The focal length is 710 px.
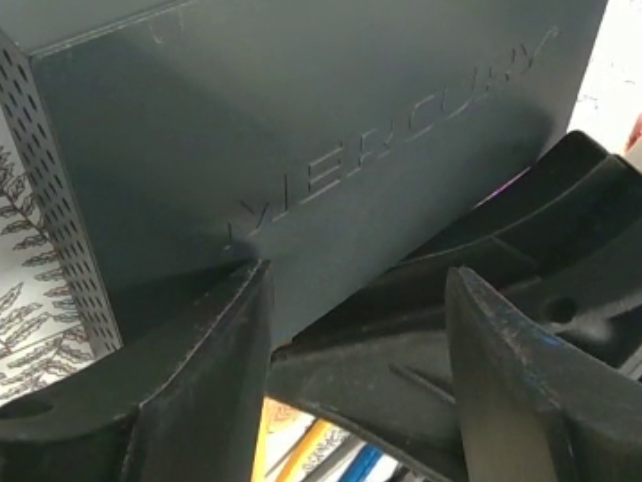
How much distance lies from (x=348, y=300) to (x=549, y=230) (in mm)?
64

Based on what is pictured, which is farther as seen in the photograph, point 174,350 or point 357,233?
point 357,233

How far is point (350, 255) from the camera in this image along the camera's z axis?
6.99 inches

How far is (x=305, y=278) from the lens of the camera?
0.554 ft

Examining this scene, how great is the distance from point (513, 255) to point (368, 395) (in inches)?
2.32

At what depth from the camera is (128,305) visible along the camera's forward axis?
13.0 cm

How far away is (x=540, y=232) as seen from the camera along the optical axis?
20.7 centimetres

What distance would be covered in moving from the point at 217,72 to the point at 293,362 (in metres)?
0.092

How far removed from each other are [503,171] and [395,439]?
0.086 metres

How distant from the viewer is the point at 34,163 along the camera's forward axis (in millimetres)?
116

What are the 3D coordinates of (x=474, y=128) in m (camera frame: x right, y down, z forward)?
(0.041, -0.030, 0.184)

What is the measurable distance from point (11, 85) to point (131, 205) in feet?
0.083

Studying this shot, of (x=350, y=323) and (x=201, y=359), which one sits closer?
(x=201, y=359)

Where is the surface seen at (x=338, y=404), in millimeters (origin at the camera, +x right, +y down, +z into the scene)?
(5, 43, 191)

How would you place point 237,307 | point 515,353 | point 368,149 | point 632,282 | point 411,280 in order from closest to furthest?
point 515,353, point 237,307, point 368,149, point 632,282, point 411,280

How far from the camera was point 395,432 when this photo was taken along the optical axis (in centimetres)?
20.0

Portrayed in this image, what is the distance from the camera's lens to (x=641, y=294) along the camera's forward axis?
0.175 meters

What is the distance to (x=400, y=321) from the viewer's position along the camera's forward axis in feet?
0.616

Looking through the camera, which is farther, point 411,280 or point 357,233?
point 411,280

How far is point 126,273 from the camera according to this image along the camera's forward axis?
124mm

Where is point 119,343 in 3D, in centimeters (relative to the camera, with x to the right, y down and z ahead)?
(-3.7, 1.9, 13.5)

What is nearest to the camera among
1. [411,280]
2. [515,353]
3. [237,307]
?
[515,353]

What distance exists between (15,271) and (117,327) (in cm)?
2.6
